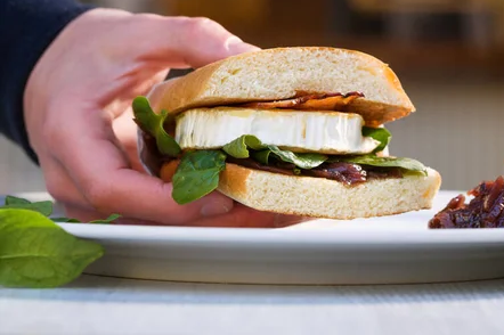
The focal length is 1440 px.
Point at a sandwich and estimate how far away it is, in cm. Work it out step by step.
Position in the image: (286, 133)
Edge pixels: (136, 117), (437, 172)
Size in pixels = √((437 − 136)² + (172 − 117)²) = 306 px
True size ≈ 11.6 cm
Distance from the camera = focal length × true size ÷ size in pixels = 1440 × 11.6 ÷ 306 = 54.6 cm
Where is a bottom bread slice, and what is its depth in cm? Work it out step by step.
Position in the image: (327, 194)
Edge pixels: (218, 189), (432, 198)
Size in pixels = √((432 − 218)² + (198 − 189)²) = 214 px
True size ≈ 8.0 cm
Distance from the camera = focal length × true size ÷ size in pixels = 1440 × 8.0 ÷ 214 = 53.8 cm
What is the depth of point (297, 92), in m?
0.550
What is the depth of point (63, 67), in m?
0.607
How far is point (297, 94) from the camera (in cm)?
55.0
